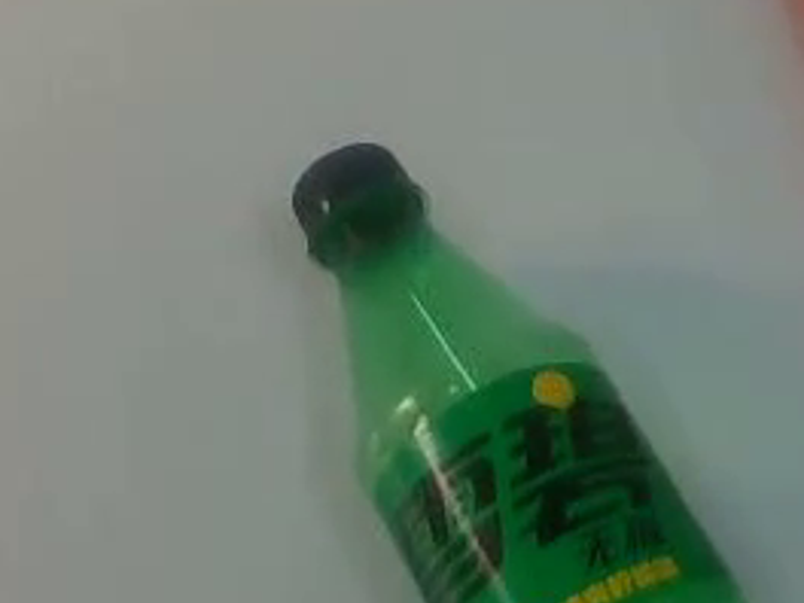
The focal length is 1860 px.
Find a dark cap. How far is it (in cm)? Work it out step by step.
Position in the image: (354, 199)
Edges: (298, 224), (408, 177)
Size in pixels = √((408 - 298)² + (224 - 177)²) = 120 px
True size ≈ 2.9 cm
Depth = focal length · true size / size in pixels = 1860 · 2.9 / 120 = 45.0 cm
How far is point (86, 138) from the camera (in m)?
0.489
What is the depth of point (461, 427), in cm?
40.2
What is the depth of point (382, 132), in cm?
50.0
